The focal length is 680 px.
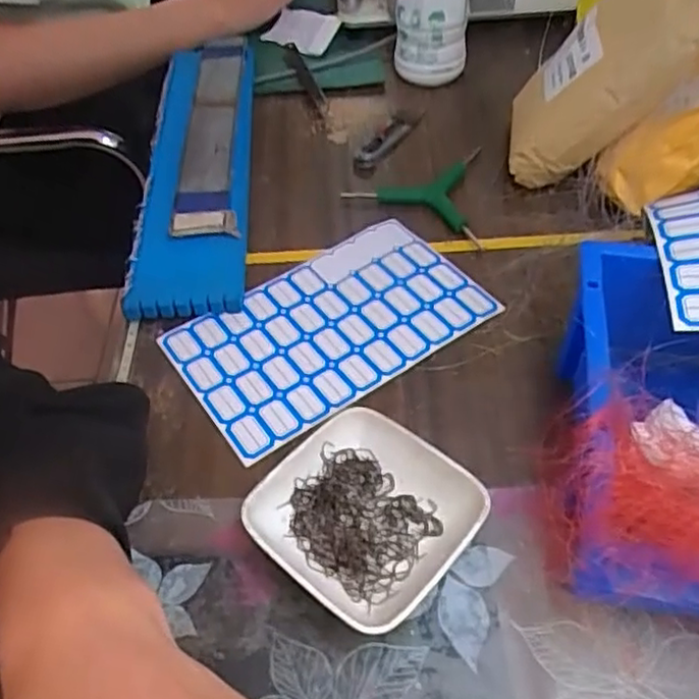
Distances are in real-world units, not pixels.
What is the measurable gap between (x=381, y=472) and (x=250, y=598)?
0.312ft

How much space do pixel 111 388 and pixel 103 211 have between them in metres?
0.504

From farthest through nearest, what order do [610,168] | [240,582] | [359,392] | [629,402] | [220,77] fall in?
[220,77]
[610,168]
[359,392]
[240,582]
[629,402]

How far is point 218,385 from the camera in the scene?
42.2 cm

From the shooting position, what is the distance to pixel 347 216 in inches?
21.06

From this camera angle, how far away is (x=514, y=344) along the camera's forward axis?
439mm

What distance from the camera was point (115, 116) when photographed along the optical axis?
0.694 metres

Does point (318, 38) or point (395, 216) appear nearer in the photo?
point (395, 216)

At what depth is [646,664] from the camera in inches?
12.34

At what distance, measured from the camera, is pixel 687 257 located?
0.365m

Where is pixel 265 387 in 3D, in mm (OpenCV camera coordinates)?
(-52, 24, 421)

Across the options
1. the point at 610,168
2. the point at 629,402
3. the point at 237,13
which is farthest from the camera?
the point at 237,13

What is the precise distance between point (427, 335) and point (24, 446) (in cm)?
24.5

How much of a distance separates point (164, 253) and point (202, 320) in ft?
0.211

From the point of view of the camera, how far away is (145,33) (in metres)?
0.721

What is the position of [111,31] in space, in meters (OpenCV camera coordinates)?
(-0.256, -0.343, 0.718)

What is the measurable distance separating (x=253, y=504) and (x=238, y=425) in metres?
0.069

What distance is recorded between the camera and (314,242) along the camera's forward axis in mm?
507

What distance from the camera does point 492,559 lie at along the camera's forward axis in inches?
13.56

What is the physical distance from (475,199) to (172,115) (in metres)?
0.274

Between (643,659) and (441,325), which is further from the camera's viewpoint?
(441,325)

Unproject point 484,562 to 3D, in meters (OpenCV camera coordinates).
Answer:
(0.067, 0.106, 0.343)
